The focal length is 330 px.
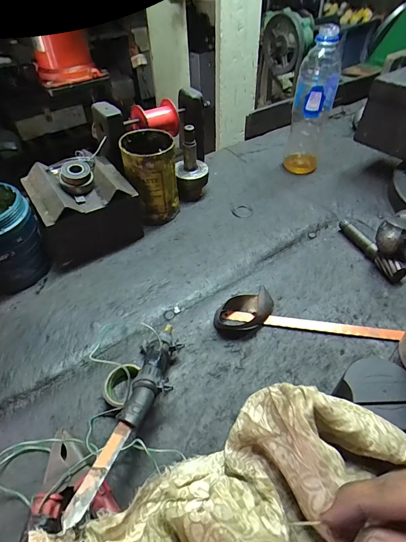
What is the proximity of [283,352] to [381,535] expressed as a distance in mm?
184

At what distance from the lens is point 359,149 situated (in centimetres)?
67.5

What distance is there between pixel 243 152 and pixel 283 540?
0.617 metres

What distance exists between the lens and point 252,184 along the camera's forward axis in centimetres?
58.2

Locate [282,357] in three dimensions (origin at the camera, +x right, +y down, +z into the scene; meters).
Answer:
(0.083, 0.090, 0.349)

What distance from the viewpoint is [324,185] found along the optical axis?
579 mm

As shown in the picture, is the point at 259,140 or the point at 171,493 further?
the point at 259,140

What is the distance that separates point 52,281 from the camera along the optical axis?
42.5 centimetres

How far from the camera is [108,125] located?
44.4 centimetres

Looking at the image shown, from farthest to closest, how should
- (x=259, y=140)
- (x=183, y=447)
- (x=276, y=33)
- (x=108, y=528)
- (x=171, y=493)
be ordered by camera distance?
(x=276, y=33) → (x=259, y=140) → (x=183, y=447) → (x=171, y=493) → (x=108, y=528)

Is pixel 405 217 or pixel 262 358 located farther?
pixel 405 217

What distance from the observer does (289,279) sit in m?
0.427

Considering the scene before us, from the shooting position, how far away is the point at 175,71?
969 millimetres

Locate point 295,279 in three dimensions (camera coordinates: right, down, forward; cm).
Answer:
(11.9, 1.1, 42.8)

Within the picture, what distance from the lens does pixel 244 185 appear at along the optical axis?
58.0 cm

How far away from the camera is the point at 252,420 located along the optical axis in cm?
26.1

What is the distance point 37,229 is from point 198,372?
26.2cm

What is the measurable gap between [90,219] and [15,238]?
0.085 metres

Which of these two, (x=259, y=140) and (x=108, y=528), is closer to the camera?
(x=108, y=528)

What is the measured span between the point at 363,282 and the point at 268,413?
0.237 metres

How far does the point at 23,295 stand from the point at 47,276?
0.120 ft

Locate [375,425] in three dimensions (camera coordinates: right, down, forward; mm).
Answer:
(121, 108, 234)

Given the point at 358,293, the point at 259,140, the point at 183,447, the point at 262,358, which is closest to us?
the point at 183,447
